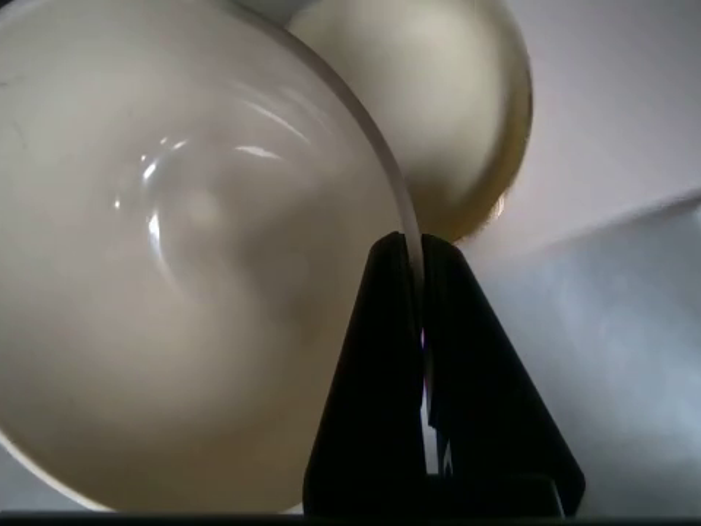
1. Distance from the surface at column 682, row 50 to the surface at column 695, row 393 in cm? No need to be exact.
49
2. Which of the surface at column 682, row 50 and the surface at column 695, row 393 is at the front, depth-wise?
surface at column 682, row 50
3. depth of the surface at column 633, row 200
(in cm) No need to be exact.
21
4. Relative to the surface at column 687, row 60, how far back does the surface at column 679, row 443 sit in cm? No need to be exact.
34
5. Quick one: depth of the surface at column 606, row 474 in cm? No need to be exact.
58
